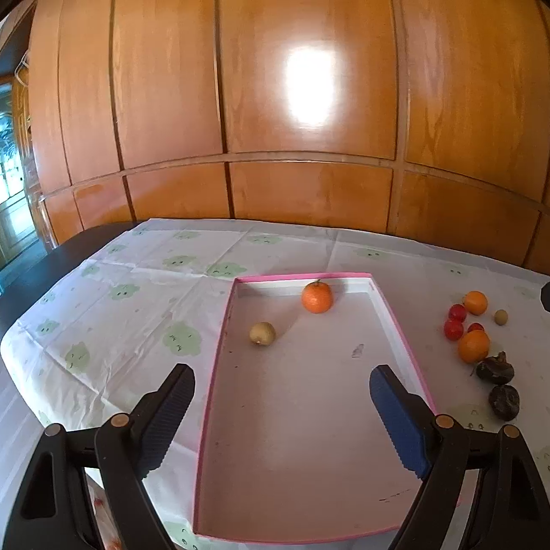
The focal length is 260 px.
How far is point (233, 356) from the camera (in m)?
0.27
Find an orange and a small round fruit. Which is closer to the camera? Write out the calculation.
Orange: pixel (317, 295), depth ≈ 30.2 cm
Small round fruit: pixel (263, 333), depth ≈ 27.3 cm
Depths: 27.3 < 30.2
Closer to the camera: small round fruit
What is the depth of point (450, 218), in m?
0.46
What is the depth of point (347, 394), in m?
0.23
